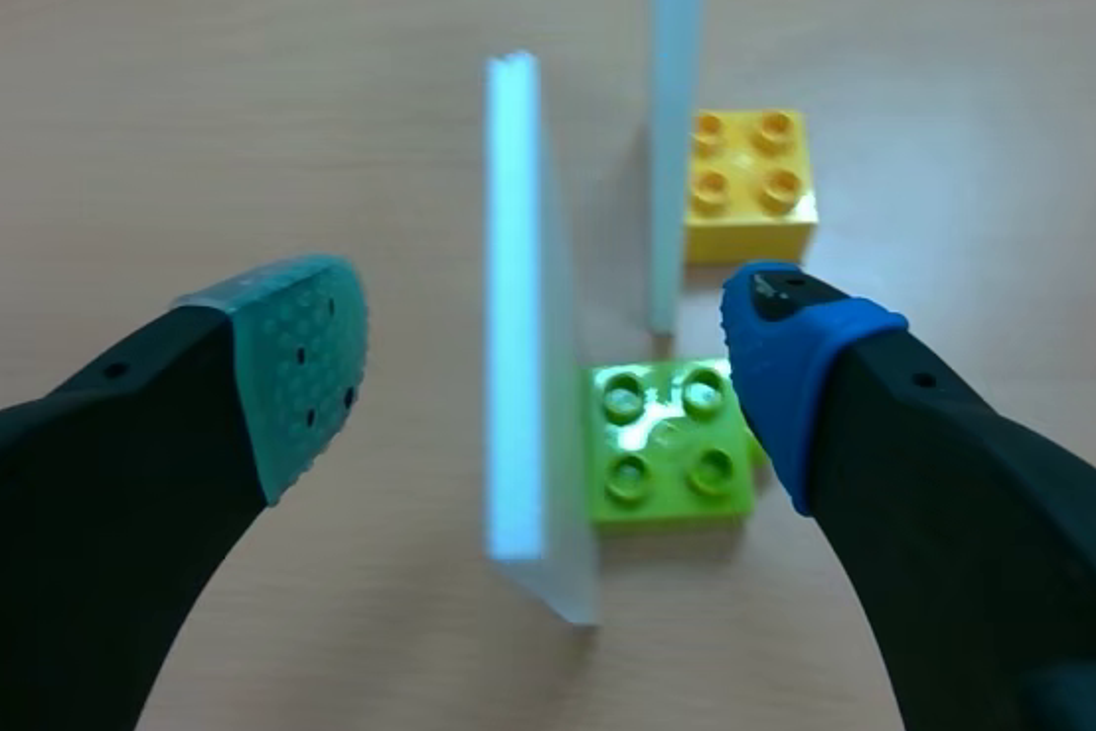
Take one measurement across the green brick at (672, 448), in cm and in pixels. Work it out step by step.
Real size ≈ 3.2 cm
Edge pixels: (667, 362), (678, 521)
Size in the image = √((678 - 667)² + (521 - 362)²) = 159 px
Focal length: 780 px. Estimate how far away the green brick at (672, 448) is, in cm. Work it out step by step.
Depth = focal length · real size / size in the image = 780 · 3.2 / 159 = 15.7 cm
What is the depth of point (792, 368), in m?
0.113
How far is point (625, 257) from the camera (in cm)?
20.1
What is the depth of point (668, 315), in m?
0.179
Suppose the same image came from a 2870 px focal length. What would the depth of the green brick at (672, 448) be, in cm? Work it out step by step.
Depth = focal length · real size / size in the image = 2870 · 3.2 / 159 = 57.8 cm
